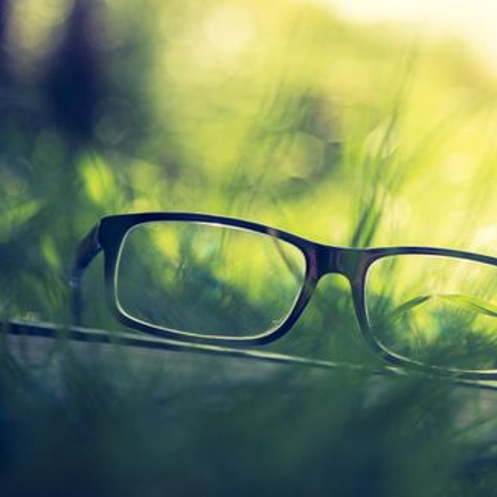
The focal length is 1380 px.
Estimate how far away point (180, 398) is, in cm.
31.7
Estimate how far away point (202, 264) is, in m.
0.44
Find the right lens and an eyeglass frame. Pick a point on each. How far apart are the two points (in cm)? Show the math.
Right lens: pixel (208, 278), depth ≈ 43.3 cm
Eyeglass frame: pixel (313, 276), depth ≈ 39.4 cm
Offset in the image plane ≈ 3.5 cm
Depth offset = 43.3 - 39.4 = 3.9 cm
Straight-line distance = √(offset in the image plane² + depth offset²) = √(3.5² + 3.9²) = 5.2 cm
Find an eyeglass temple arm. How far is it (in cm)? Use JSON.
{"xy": [80, 269], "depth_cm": 39.5}
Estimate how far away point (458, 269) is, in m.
0.44
